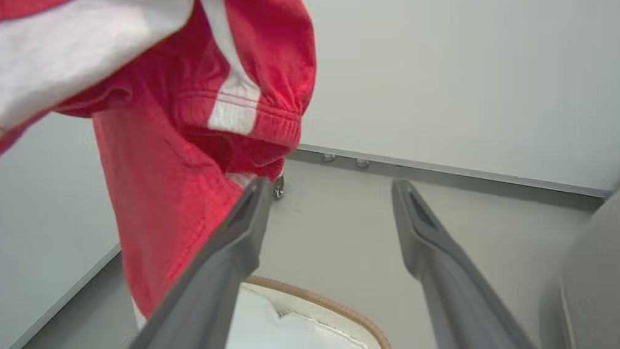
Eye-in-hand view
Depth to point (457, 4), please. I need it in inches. 19.2 inches
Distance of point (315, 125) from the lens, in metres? 0.762 metres
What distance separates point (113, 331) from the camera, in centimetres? 56.9 centimetres
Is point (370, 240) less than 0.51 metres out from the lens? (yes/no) No
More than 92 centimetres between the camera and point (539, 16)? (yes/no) No
